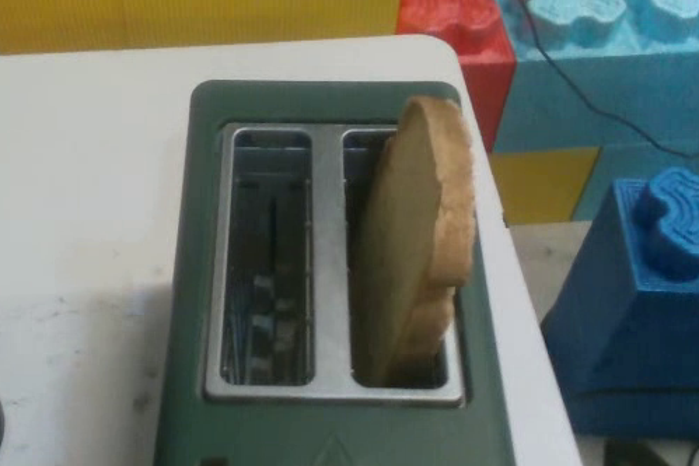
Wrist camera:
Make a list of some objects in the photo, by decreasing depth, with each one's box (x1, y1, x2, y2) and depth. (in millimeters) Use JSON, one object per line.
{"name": "yellow plastic block", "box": [490, 148, 600, 225], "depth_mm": 1214}
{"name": "bread slice", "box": [352, 97, 475, 386], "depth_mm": 313}

